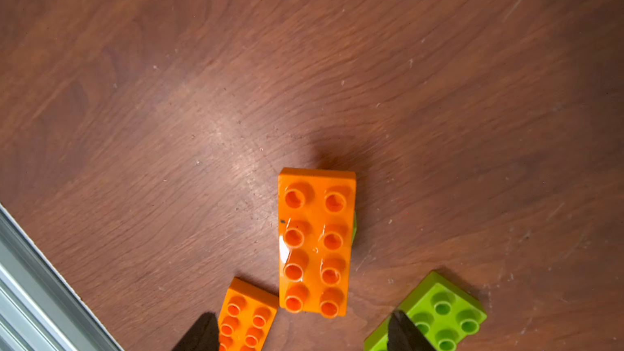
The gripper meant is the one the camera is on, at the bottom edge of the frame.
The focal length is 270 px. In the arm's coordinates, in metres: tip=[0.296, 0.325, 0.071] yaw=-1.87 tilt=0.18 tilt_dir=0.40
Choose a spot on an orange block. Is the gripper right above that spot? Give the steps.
Orange block: pixel (314, 241)
Going straight down, the gripper lands at: (315, 275)
Gap right in the image ~ -0.001 m
Gap up in the image ~ 0.016 m
Image right, in the arm's axes = (cos(yaw), sin(yaw)) = (cos(-1.87), sin(-1.87)) = (-0.295, -0.956)
Image up, in the arm's axes = (-sin(yaw), cos(yaw)) = (0.956, -0.295)
Move = gap right * image right + gap up * image up = -0.001 * (-0.295, -0.956) + 0.016 * (0.956, -0.295) = (0.016, -0.004) m
Goal = tip + move = (0.296, 0.325) + (0.016, -0.004) = (0.312, 0.321) m
Distance to move = sqrt(0.016**2 + (-0.004)**2) = 0.016 m
Lined up (within 0.02 m)? 0.016 < 0.02, so yes
